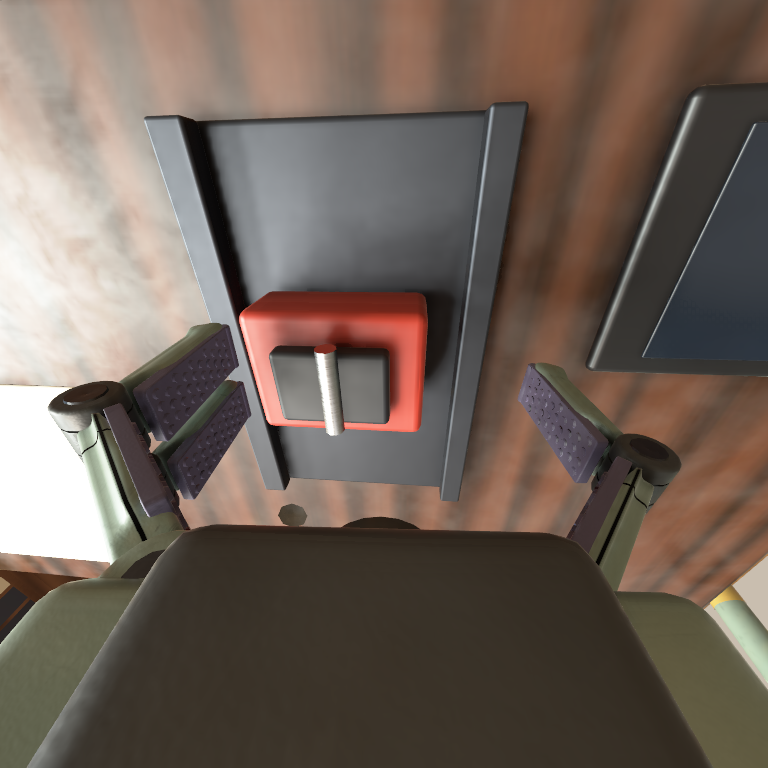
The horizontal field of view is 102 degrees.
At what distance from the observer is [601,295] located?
0.564 ft

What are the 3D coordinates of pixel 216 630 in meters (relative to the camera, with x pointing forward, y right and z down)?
(0.017, -0.009, 0.014)

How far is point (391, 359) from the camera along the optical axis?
0.487ft

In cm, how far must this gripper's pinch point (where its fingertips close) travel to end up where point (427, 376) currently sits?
7.4

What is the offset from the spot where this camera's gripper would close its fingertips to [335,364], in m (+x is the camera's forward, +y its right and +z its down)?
(0.005, -0.021, -0.006)

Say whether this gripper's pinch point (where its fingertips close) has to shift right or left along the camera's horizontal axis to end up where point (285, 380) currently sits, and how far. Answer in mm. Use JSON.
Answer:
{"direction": "left", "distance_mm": 46}

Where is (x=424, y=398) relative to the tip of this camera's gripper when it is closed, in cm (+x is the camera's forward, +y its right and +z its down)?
(7.8, 2.8, 1.3)

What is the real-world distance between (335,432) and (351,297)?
0.228 feet

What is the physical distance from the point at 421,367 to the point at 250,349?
8.5 centimetres

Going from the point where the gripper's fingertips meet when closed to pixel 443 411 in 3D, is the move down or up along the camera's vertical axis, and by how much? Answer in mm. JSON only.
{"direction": "down", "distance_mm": 22}

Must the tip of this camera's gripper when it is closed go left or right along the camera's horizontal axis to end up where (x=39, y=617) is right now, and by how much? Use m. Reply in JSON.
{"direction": "left", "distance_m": 0.038}

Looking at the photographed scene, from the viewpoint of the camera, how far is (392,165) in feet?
0.469

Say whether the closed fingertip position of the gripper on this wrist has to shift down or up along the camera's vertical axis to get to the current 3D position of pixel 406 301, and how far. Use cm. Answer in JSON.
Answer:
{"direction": "up", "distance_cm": 3.8}

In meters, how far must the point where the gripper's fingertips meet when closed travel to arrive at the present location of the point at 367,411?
0.027

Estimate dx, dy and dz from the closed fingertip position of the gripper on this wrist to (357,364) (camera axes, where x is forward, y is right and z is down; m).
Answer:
(0.006, -0.011, -0.006)

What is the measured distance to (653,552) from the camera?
0.949ft

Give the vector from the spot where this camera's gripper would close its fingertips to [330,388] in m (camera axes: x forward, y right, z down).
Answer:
(0.009, -0.024, 0.005)

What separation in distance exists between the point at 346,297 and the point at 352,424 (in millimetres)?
69

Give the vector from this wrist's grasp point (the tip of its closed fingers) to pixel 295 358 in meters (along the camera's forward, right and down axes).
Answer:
(0.008, -0.040, -0.009)

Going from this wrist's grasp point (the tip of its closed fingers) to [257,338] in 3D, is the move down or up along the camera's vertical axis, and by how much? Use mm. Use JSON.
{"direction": "up", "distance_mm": 19}
